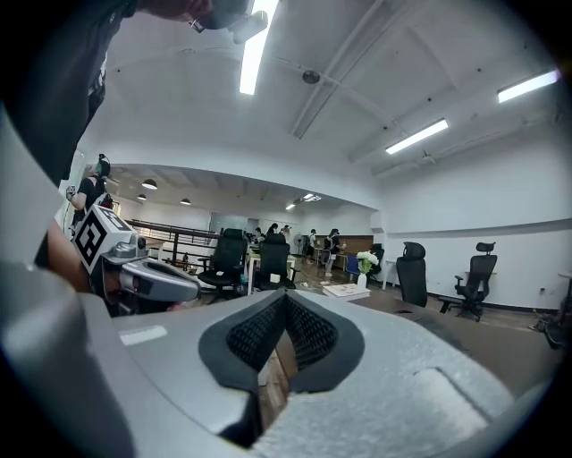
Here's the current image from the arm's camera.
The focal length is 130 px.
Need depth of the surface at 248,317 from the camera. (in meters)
0.062 meters.
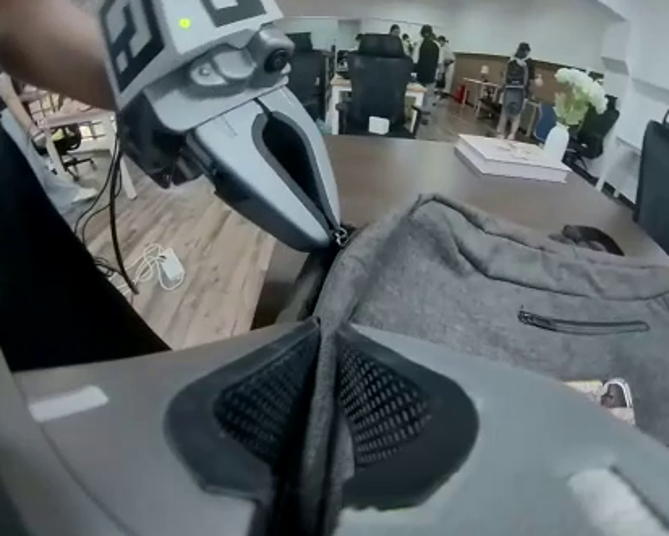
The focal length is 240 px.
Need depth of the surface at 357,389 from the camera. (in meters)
0.098 meters.
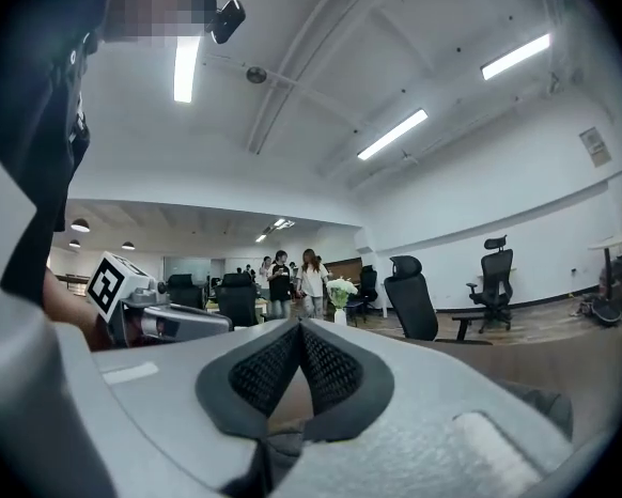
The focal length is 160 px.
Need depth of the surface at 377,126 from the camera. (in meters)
2.365 meters.
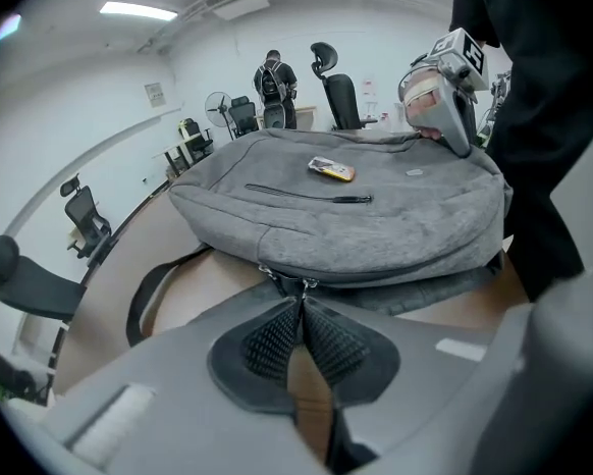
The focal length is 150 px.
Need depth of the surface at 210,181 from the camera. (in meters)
0.191 meters.
